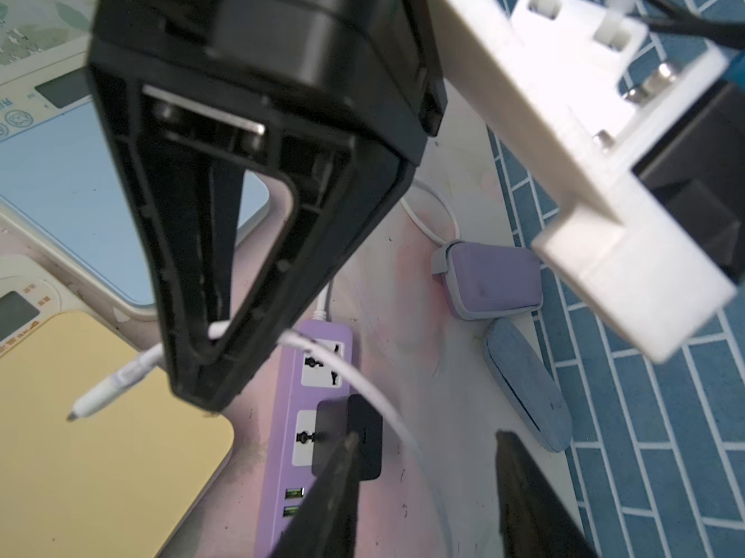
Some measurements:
How long would the grey-blue case at pixel (527,390) be if I held it up to a ruler (m)? Answer: Approximately 0.164 metres.
how far between the purple pouch at pixel (493,280) and the yellow scale at pixel (19,438)
Give it in m. Answer: About 0.396 metres.
distance from camera to the grey-blue case at pixel (527,390) (m)? Answer: Maybe 0.438 metres.
Compute the depth of the yellow scale at pixel (19,438) in camera coordinates. Give it in m. Answer: 0.193 metres.
